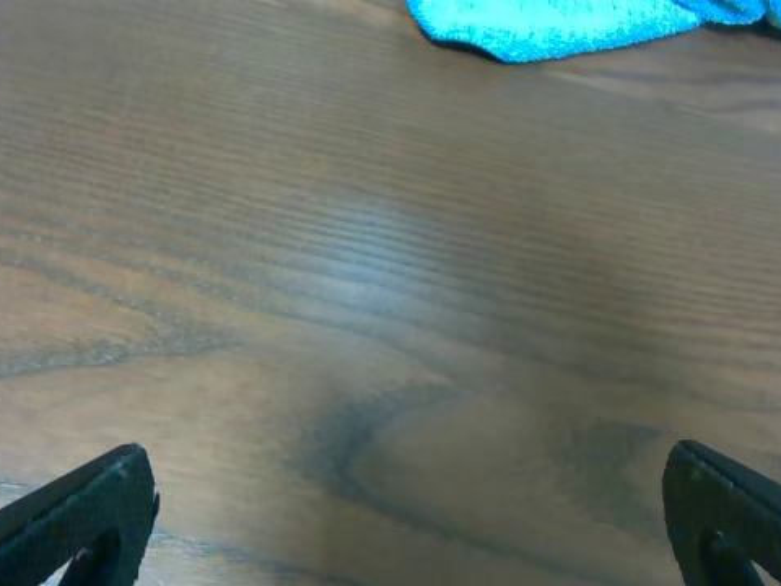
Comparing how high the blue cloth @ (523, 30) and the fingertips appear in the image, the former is higher.
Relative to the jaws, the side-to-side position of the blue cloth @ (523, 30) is 6.1 cm right.
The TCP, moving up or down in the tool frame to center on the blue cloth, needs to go 8.1 cm up.
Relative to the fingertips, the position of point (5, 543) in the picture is lower.
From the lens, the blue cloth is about 26.7 cm away.
